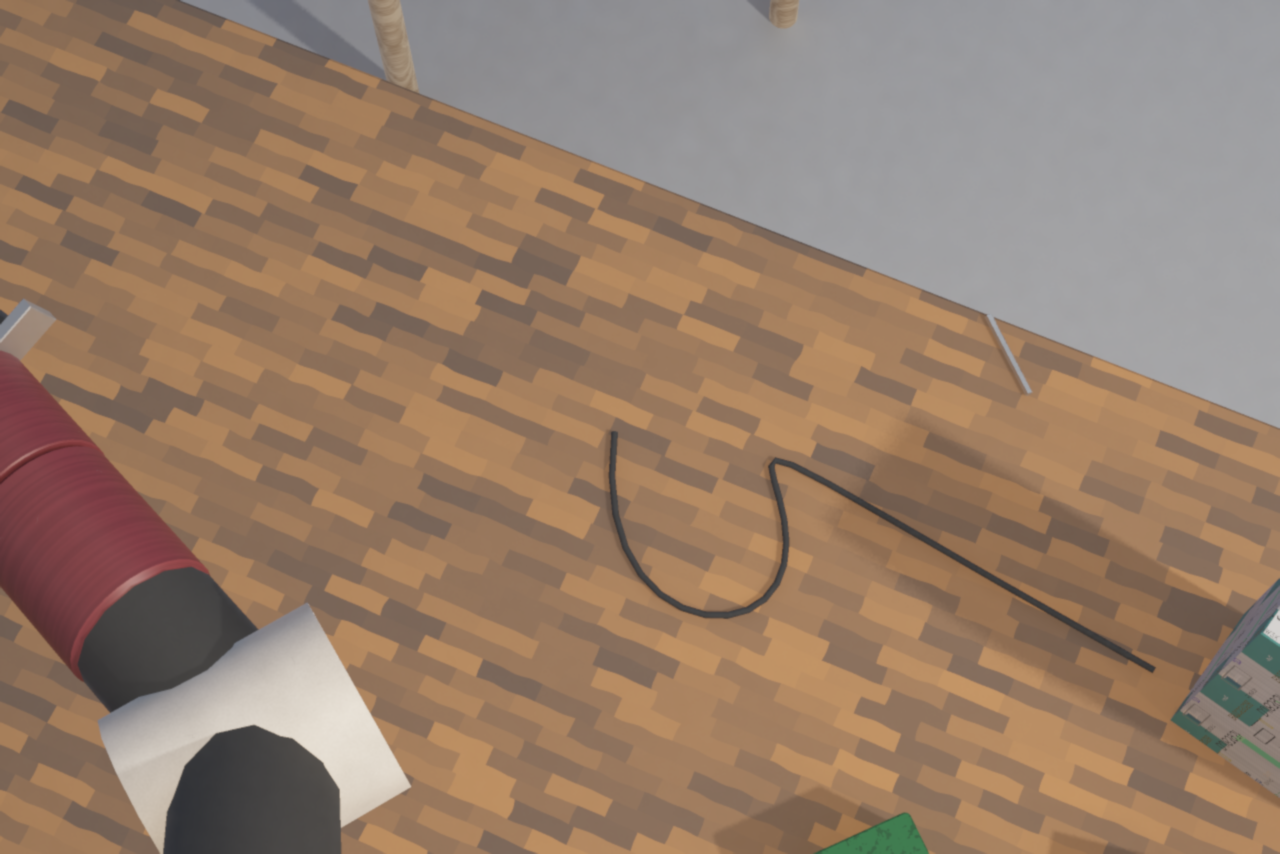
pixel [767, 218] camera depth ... 201.3 centimetres
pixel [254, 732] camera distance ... 73.4 centimetres
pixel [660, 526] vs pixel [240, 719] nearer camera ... pixel [240, 719]
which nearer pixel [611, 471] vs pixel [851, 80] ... pixel [611, 471]
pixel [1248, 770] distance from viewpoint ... 104.0 centimetres
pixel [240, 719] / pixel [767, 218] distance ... 133.4 centimetres
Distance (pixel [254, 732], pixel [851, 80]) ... 144.2 centimetres
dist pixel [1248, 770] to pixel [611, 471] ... 35.1 centimetres
